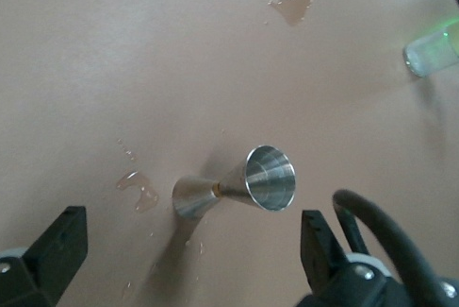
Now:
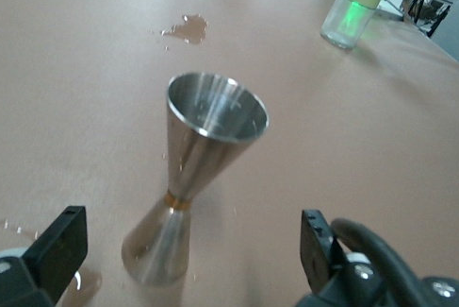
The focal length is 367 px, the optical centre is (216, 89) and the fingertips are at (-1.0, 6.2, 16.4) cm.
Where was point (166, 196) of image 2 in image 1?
[214, 184]
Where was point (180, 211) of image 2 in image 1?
[217, 197]
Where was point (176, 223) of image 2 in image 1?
[212, 199]
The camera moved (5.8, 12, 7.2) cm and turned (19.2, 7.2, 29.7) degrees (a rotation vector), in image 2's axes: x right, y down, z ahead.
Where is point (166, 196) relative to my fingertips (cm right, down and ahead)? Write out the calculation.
In image 1: (214, 184)
Lens distortion: small
Without the rotation = (214, 184) rotated by (-19.2, -7.2, -29.7) degrees = (255, 326)
Parallax in y = 326 - 196 = 130 px
Pixels from centre = 326 - 89 = 237 px
Depth = (focal length * move down - pixels from centre * move ahead) / parallax = (367 * 12 - 237 * 7.2) / 130 = (4404 - 1706.4) / 130 = 2697.6 / 130 = 20.8 cm
Right of the camera = (x - centre x) * depth / focal length = (166 - 216) * 20.8 / 367 = -2.8 cm
Down from the camera = (y - centre y) * depth / focal length = (196 - 89) * 20.8 / 367 = 6.1 cm
Offset = (right, down, depth) - fingertips = (-2.8, 6.1, 20.8) - (-1.0, 6.2, 16.4) = (-1.8, -0.1, 4.4) cm
Between the fingers? no
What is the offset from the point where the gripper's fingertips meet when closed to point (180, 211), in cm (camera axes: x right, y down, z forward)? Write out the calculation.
In image 1: (217, 197)
Lens distortion: small
Without the rotation = (217, 197) rotated by (-19.2, -7.2, -29.7) degrees = (266, 339)
Parallax in y = 339 - 211 = 128 px
Pixels from centre = 339 - 89 = 250 px
Depth = (focal length * move down - pixels from centre * move ahead) / parallax = (367 * 12 - 250 * 7.2) / 128 = (4404 - 1800) / 128 = 2604 / 128 = 20.3 cm
Right of the camera = (x - centre x) * depth / focal length = (180 - 216) * 20.3 / 367 = -2.0 cm
Down from the camera = (y - centre y) * depth / focal length = (211 - 89) * 20.3 / 367 = 6.7 cm
Offset = (right, down, depth) - fingertips = (-2.0, 6.7, 20.3) - (-1.0, 6.2, 16.4) = (-1.0, 0.5, 3.9) cm
Between the fingers? no
